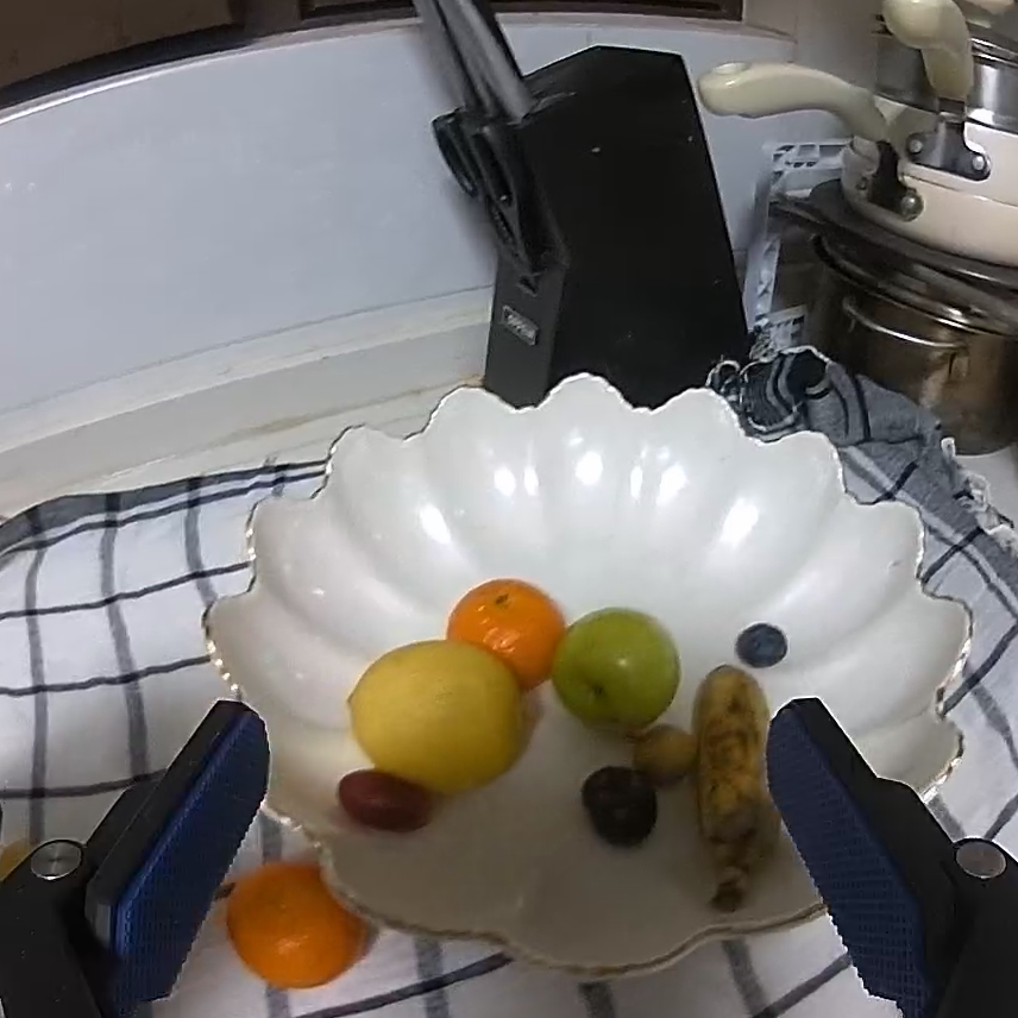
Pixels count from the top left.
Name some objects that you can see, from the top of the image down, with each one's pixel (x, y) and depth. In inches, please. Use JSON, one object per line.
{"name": "black knife block", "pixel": [628, 278], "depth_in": 15.8}
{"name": "white scalloped bowl", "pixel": [672, 513], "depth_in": 14.3}
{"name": "orange fruit", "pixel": [515, 621], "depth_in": 11.2}
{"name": "green apple", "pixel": [619, 670], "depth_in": 10.3}
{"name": "yellow lemon", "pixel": [440, 716], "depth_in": 9.3}
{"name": "spotted yellow banana", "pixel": [736, 815], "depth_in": 8.7}
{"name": "orange fruit", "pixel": [283, 923], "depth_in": 7.7}

